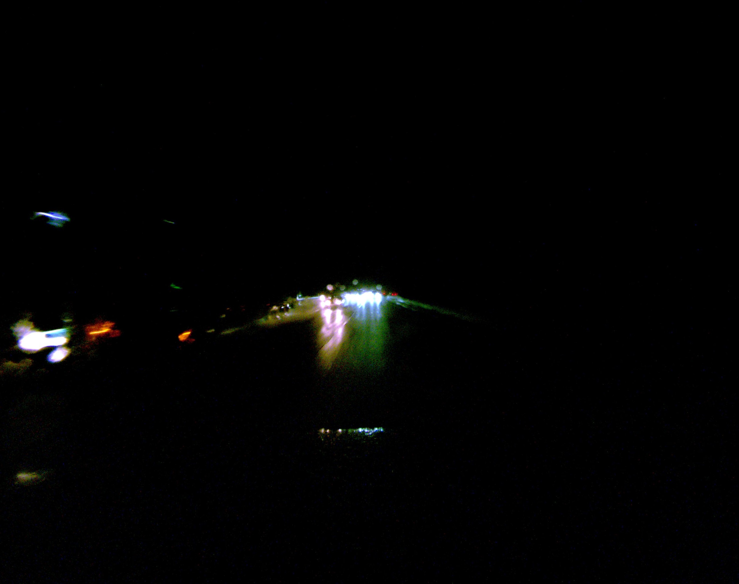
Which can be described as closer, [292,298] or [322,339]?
[322,339]

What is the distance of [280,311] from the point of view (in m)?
17.5

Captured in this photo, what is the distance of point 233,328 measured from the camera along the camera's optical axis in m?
11.9

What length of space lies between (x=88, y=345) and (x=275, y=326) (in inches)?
346

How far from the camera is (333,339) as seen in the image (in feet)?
31.0

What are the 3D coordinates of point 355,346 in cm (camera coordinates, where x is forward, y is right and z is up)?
(803, -47, -160)

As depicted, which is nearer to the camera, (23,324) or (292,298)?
(23,324)

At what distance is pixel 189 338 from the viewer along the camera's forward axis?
8.56 metres

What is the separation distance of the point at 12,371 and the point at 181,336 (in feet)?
10.8

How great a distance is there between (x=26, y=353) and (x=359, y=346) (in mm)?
7096

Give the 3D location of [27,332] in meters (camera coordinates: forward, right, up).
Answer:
(5.31, -7.02, -0.76)

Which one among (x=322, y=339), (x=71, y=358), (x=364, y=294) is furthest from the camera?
(x=364, y=294)

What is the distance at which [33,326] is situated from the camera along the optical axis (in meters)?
5.20

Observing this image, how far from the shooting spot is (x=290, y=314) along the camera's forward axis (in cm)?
1903

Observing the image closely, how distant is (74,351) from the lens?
536 cm

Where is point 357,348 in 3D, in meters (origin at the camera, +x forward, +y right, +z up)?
(7.62, -0.41, -1.58)

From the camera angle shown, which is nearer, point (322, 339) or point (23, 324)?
point (23, 324)

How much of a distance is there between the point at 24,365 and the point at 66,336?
98 cm

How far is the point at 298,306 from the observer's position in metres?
21.4

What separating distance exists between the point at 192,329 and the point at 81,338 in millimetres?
3295

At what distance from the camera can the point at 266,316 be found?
1499 cm

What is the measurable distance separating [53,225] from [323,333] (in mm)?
7756

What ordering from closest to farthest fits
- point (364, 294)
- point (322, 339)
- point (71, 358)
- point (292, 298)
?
point (71, 358) → point (322, 339) → point (292, 298) → point (364, 294)
